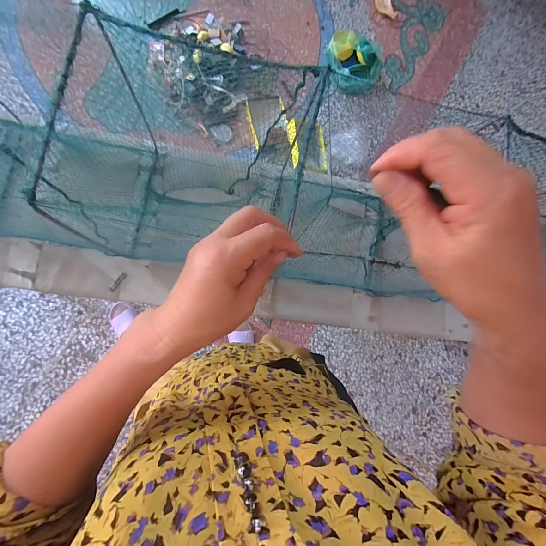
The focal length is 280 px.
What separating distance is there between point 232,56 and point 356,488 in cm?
150.7

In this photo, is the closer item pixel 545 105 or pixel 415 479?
pixel 415 479

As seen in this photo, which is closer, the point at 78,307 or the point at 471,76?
the point at 78,307

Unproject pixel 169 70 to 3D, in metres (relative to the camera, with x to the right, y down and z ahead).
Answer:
(-0.441, -0.858, 1.210)

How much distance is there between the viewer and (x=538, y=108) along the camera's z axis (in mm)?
1470

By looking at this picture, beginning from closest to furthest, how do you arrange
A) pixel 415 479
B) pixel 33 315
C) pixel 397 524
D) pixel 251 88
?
pixel 397 524
pixel 415 479
pixel 33 315
pixel 251 88

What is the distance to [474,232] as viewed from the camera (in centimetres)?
14.3

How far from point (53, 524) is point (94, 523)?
58 mm

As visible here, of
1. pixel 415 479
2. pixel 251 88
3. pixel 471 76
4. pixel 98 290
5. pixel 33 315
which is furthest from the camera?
pixel 471 76

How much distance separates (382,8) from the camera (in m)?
1.377

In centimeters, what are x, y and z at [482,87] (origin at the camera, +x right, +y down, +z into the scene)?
(105.9, -94.1, 144.2)

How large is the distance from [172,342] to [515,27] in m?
2.236

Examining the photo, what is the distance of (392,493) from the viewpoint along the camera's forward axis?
190mm

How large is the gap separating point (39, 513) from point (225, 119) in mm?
1337

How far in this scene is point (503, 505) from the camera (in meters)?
0.204

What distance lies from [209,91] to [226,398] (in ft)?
4.312

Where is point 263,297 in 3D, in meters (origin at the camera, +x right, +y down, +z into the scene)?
(-0.017, 0.047, 0.529)

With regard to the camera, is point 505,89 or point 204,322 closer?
point 204,322

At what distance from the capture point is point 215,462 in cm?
19.9

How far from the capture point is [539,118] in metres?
1.478

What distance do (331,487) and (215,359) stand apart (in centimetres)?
23.4

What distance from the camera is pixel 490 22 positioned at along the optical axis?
1436 millimetres

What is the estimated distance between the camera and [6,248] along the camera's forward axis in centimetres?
47.3
